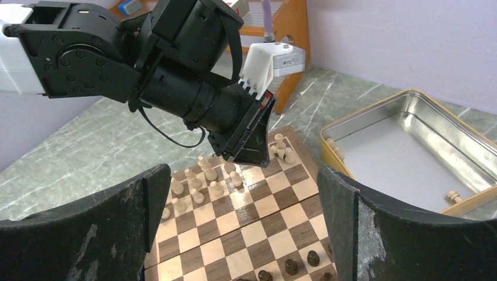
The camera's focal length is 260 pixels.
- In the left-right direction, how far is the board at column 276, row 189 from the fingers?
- It comes to 4.1 cm right.
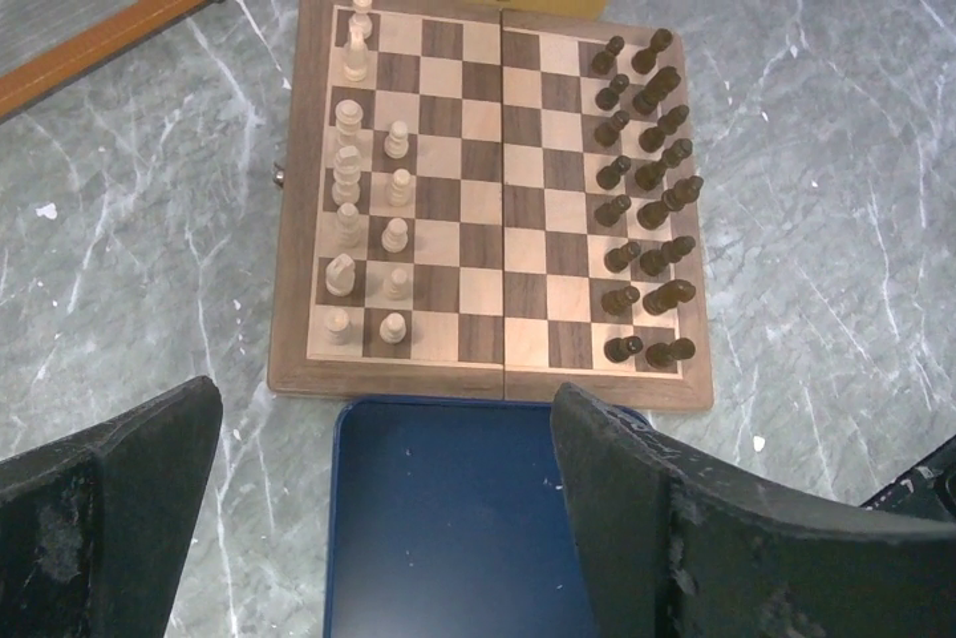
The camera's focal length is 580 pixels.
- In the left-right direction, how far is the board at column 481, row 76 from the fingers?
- It comes to 5.5 cm right.
